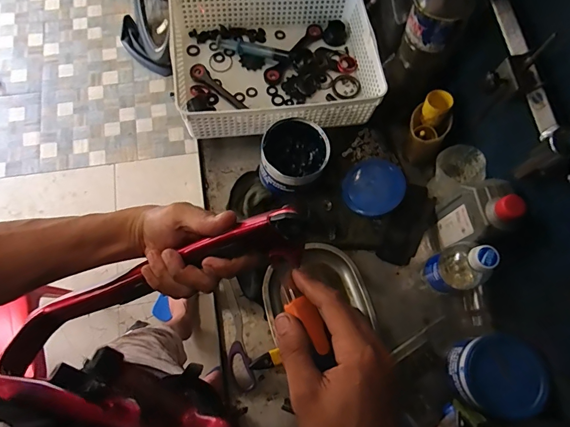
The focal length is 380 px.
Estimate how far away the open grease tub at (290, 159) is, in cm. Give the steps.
Edge pixels: (294, 118), (294, 190)
True size ≈ 11.7 cm
Size in the image = 190 - 118 = 72 px
Distance from the camera = focal length × true size / size in the image = 380 × 11.7 / 72 = 61.8 cm
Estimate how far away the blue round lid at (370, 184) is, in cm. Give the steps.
Edge pixels: (341, 186), (407, 186)
True size ≈ 11.0 cm
Size in the image = 407 - 341 = 66 px
Distance from the camera = focal length × true size / size in the image = 380 × 11.0 / 66 = 63.3 cm
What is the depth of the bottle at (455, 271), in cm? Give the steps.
Edge pixels: (426, 284), (497, 250)
True size ≈ 11.2 cm
Size in the image = √((497 - 426)² + (284 - 250)²) = 79 px
Distance from the camera = focal length × true size / size in the image = 380 × 11.2 / 79 = 53.9 cm
